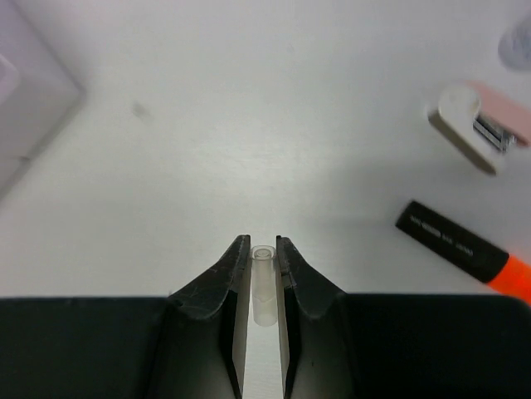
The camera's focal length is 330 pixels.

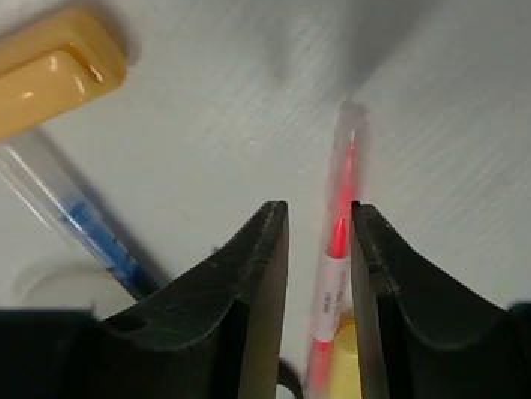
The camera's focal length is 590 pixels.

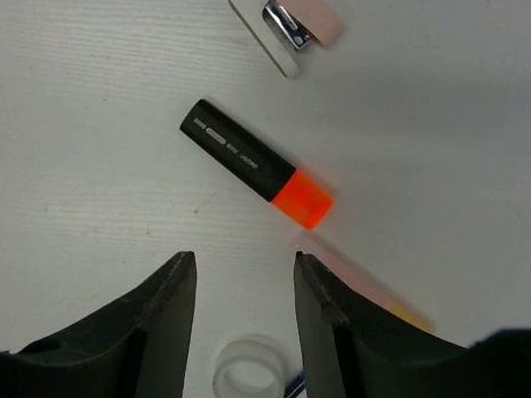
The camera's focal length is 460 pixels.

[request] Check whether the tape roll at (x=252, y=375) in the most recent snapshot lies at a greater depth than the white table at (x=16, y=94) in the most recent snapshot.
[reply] Yes
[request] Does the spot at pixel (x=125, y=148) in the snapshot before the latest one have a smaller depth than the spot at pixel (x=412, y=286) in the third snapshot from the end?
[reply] Yes
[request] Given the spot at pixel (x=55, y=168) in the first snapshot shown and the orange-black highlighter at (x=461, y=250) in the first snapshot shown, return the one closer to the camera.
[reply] The orange-black highlighter at (x=461, y=250) in the first snapshot shown
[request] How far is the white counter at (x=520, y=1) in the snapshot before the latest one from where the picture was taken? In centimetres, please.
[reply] Around 14.5 cm
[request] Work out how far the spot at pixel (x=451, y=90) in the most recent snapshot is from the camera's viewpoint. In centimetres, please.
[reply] Around 28.2 cm
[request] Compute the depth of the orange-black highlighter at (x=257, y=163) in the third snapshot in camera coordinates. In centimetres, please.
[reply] Around 27.7 cm
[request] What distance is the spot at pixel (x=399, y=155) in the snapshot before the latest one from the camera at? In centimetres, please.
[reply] Around 18.2 cm
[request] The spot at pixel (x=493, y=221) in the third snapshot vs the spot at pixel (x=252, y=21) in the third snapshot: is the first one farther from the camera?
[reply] Yes
